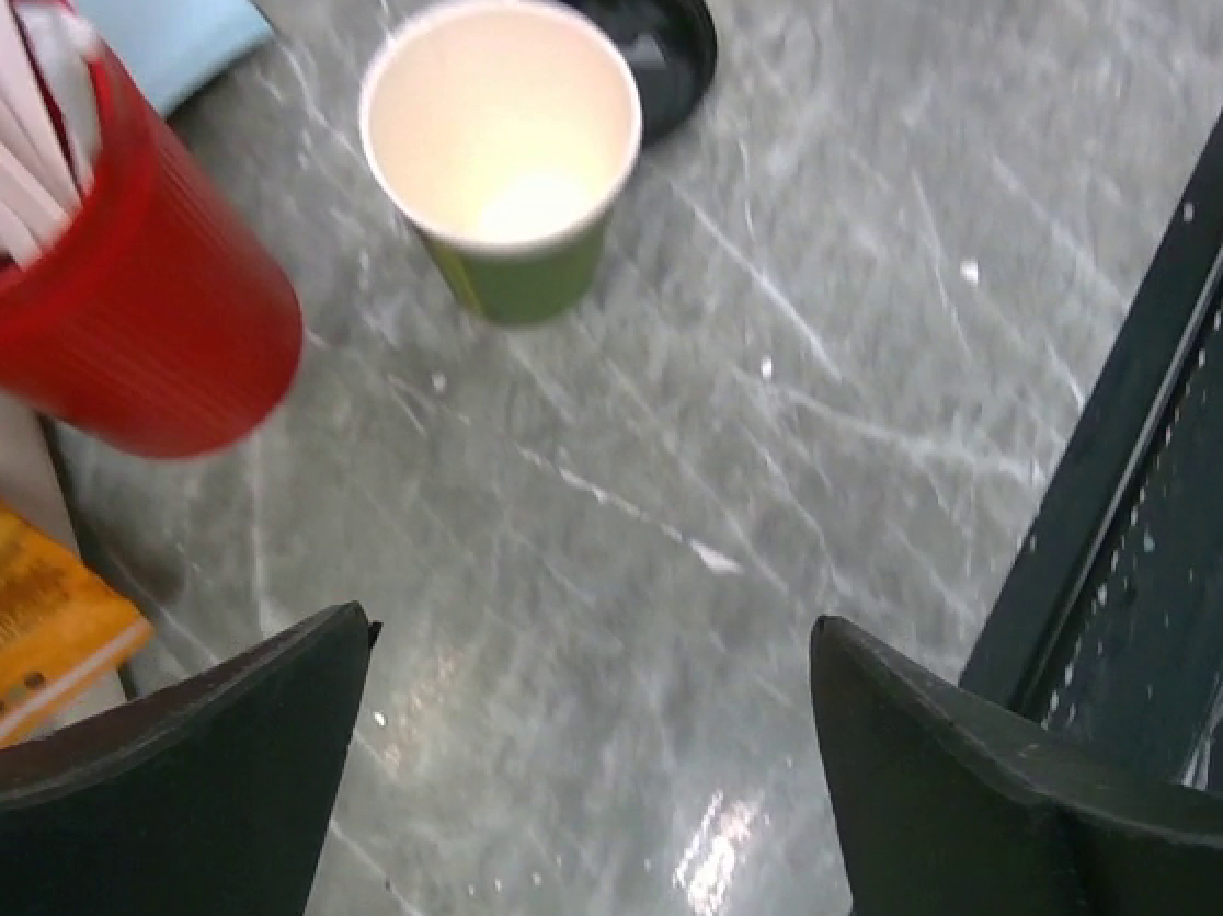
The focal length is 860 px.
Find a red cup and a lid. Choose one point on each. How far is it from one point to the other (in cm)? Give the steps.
Red cup: at (147, 329), depth: about 26.9 cm
Lid: at (663, 38), depth: about 39.3 cm
Difference in the image plane: about 23.6 cm
Depth difference = 39.3 - 26.9 = 12.4 cm
Distance = sqrt(difference in the image plane^2 + depth difference^2) = sqrt(23.6^2 + 12.4^2) = 26.7 cm
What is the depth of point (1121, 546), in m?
0.373
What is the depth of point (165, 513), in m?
0.356
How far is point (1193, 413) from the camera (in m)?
0.384
